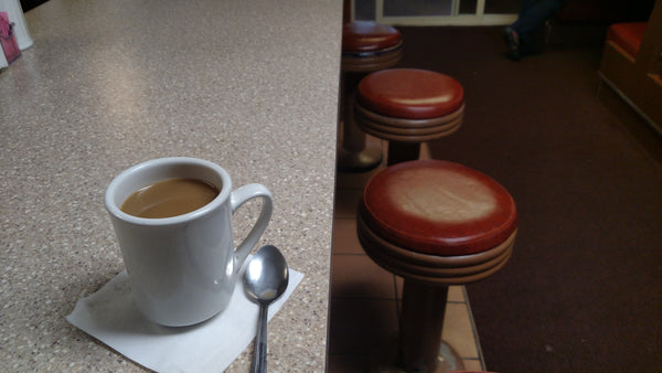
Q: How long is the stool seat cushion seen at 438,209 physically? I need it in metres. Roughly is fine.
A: 0.34
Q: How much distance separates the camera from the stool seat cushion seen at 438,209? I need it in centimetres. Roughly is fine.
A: 150
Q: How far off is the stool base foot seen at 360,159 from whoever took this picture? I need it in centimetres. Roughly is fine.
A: 299
